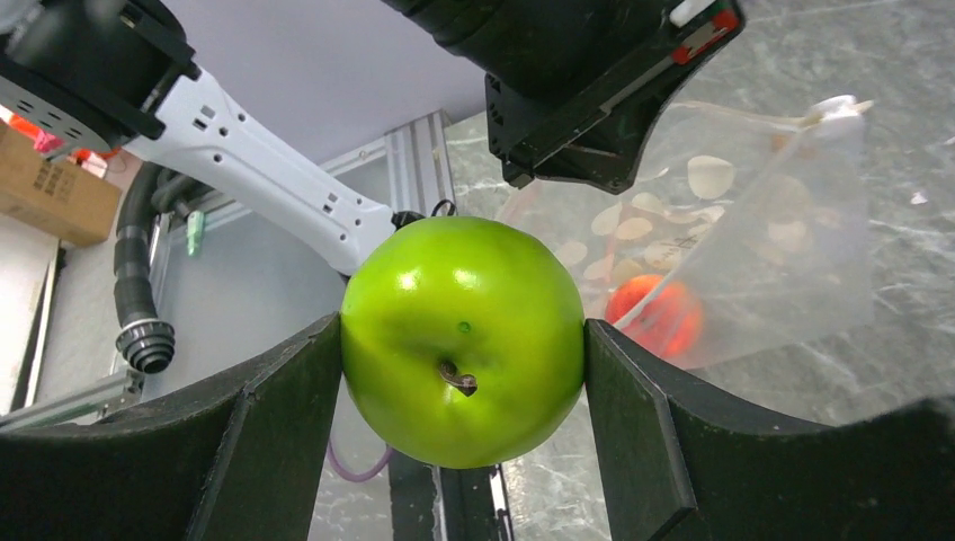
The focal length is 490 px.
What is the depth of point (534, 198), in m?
0.589
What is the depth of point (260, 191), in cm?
35.7
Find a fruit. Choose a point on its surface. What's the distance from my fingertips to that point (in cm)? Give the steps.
Where the fingertips would meet: at (467, 329), depth ≈ 14.9 cm
Fruit: at (462, 310), depth ≈ 12.5 cm
Forward = object depth − fingertip depth = 12.5 − 14.9 = -2.4 cm
Right of the fingertips ≈ 0.0 cm
Down from the fingertips ≈ -0.8 cm
Straight-line distance = √(forward² + right² + down²) = √((-2.4)² + 0.0² + (-0.8)²) = 2.5 cm
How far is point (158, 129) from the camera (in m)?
0.300
